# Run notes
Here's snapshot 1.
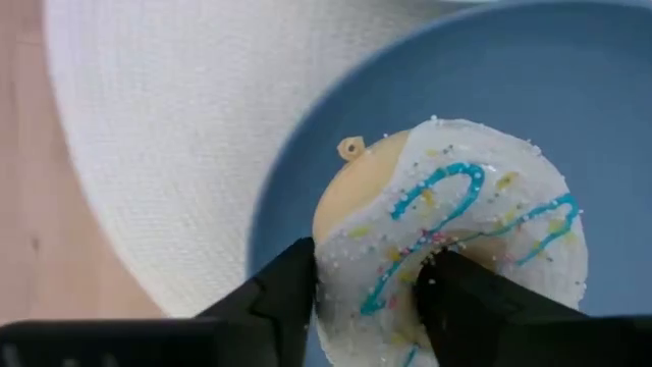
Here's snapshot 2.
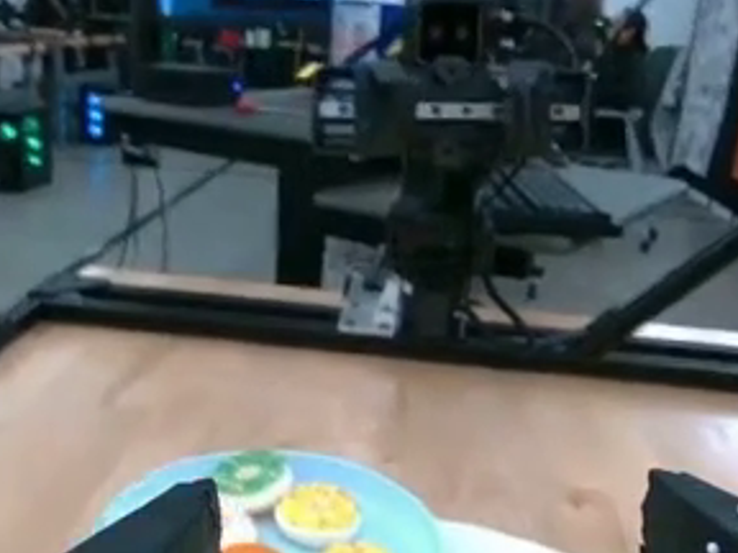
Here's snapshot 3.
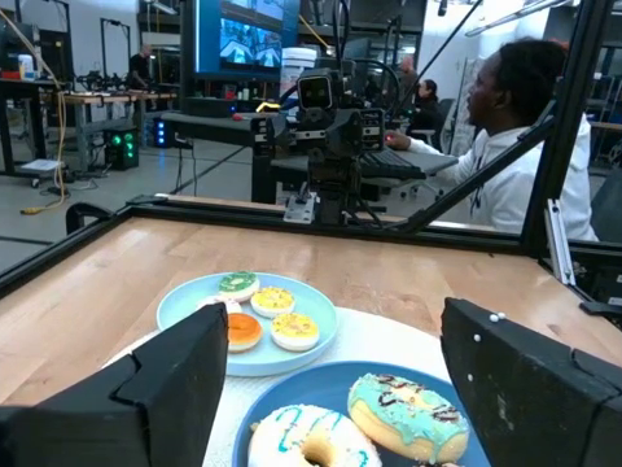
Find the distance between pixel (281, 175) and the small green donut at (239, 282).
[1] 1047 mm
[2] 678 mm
[2]
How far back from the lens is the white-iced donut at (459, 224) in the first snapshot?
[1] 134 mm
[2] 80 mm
[2]
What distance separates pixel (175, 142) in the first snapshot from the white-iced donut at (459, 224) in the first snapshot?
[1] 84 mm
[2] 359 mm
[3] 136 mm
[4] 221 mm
[3]
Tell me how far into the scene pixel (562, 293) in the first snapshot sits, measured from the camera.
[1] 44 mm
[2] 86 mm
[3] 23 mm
[2]
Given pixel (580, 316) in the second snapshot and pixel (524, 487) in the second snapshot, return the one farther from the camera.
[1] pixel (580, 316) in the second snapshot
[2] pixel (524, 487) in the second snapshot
[1]
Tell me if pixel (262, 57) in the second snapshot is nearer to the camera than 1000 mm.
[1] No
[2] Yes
[1]
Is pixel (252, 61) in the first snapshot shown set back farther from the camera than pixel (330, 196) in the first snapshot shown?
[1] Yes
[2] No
[1]
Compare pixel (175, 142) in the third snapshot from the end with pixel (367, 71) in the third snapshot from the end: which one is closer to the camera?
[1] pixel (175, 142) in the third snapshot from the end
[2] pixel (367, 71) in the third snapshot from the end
[2]
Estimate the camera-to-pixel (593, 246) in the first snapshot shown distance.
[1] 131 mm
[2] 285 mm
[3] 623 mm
[1]
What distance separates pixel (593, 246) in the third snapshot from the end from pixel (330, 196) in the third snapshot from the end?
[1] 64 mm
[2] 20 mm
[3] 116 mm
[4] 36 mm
[3]
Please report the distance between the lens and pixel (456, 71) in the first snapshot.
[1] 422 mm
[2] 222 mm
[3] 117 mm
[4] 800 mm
[3]
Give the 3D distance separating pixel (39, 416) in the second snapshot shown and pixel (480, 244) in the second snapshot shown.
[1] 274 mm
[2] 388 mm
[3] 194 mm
[2]
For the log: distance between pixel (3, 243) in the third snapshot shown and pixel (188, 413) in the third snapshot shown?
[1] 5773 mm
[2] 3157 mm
[2]
